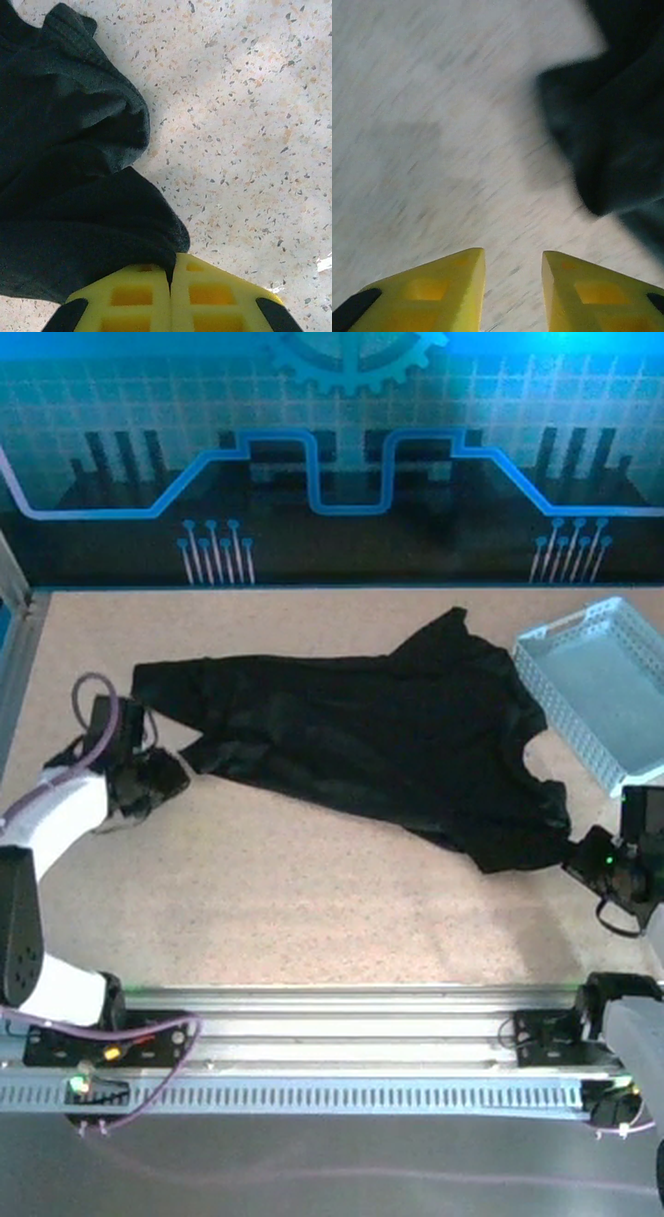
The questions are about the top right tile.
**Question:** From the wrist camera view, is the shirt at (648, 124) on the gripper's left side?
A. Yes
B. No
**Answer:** B.

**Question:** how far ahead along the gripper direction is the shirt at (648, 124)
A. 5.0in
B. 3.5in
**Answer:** B.

